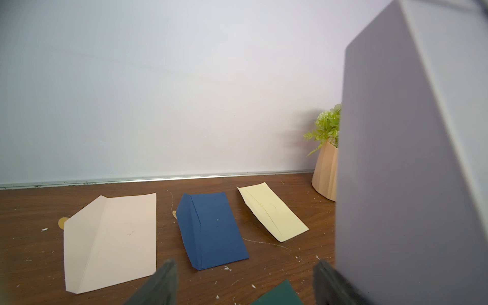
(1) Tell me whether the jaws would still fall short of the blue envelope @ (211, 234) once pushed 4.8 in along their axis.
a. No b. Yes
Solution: b.
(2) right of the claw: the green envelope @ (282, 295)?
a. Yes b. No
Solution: a.
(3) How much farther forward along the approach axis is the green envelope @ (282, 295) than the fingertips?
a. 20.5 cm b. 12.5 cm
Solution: b.
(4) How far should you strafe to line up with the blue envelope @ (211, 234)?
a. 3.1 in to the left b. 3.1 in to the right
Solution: a.
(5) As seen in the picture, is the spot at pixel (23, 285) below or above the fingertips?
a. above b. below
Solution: b.
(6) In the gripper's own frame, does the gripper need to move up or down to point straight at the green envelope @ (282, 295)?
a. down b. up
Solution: a.
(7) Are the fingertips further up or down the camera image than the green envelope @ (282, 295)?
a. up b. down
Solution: a.
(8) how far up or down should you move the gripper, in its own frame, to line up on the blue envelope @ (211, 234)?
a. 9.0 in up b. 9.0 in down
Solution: b.
